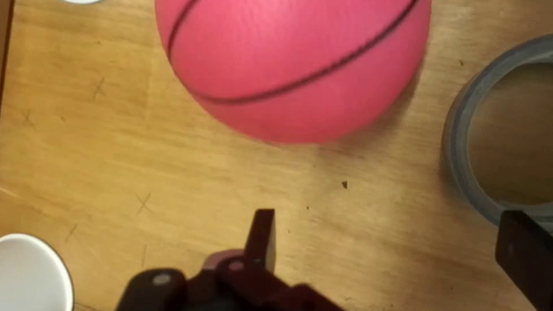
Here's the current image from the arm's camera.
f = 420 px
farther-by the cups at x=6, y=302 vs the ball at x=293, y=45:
14.2 cm.
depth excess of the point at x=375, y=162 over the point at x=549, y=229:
6.1 cm.
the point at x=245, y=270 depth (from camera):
11.3 cm.
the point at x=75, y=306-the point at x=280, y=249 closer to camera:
The point at x=280, y=249.
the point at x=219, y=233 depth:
28.0 cm.
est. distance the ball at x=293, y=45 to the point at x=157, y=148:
17.2 cm.
